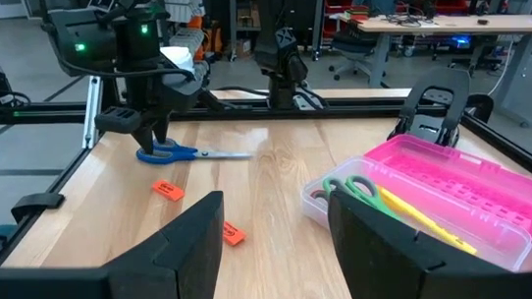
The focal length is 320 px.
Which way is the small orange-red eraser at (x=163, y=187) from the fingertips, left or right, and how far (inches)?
I'd say 5.1 inches left.
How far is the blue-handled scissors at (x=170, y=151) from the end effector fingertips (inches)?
That's about 17.3 inches.
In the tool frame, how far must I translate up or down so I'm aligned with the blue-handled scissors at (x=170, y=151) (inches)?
Go 5.3 inches down.
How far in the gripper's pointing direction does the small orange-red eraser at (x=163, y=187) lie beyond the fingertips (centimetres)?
31.3 centimetres in the pointing direction.
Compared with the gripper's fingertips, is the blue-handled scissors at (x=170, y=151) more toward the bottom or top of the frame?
The blue-handled scissors at (x=170, y=151) is nearer the top of the frame than the gripper's fingertips.
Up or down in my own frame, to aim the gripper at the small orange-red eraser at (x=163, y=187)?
It's down.
